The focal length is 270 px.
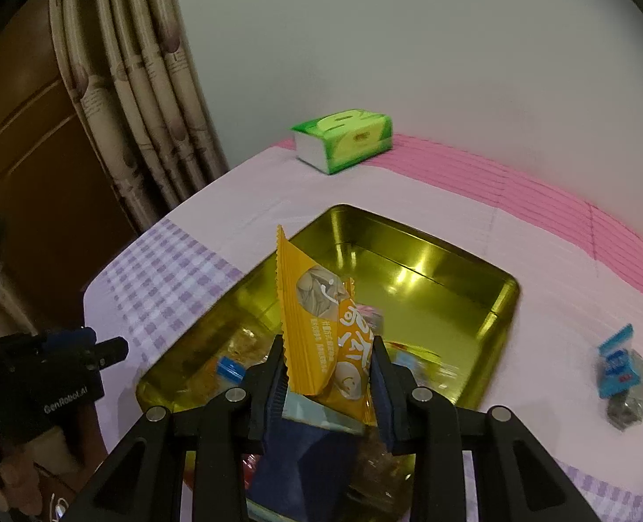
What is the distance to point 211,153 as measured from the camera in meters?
0.92

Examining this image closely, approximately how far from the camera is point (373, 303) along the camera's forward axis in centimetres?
22.3

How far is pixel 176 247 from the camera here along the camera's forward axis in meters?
0.32

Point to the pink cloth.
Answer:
[528, 327]

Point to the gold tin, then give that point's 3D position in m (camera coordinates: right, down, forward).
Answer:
(497, 301), at (0.139, 0.030, 0.180)

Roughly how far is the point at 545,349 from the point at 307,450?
0.20 meters

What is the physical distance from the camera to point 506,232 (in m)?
0.26

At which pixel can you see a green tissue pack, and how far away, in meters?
(343, 140), 0.359 meters

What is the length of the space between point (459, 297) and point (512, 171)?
28.8 centimetres

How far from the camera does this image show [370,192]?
33.8 cm

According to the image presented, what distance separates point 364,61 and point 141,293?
1.718ft

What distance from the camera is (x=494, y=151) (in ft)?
1.17

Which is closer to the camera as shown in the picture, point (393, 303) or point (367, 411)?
point (367, 411)

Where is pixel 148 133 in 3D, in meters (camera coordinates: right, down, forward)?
(-0.585, -0.435, 0.705)

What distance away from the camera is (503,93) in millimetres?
285

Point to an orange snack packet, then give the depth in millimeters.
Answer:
(317, 323), 93 millimeters

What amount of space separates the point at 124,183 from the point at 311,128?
2.406 ft

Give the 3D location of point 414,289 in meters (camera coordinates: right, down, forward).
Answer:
(0.080, 0.024, 0.225)

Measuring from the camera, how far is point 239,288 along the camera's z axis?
19.6 cm

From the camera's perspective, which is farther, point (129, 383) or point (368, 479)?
point (129, 383)

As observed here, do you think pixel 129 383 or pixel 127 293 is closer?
pixel 129 383
